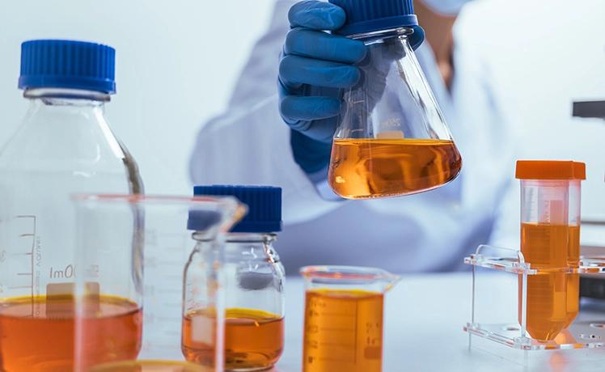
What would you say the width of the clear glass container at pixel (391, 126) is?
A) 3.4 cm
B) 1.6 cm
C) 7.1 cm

C)

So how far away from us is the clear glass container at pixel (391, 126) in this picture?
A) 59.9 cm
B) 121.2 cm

A)

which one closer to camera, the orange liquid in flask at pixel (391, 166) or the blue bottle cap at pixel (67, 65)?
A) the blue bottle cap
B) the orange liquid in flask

A)

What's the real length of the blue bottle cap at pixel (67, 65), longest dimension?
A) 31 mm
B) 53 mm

B)

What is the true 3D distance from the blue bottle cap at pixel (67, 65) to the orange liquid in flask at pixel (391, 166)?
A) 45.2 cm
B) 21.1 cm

B)

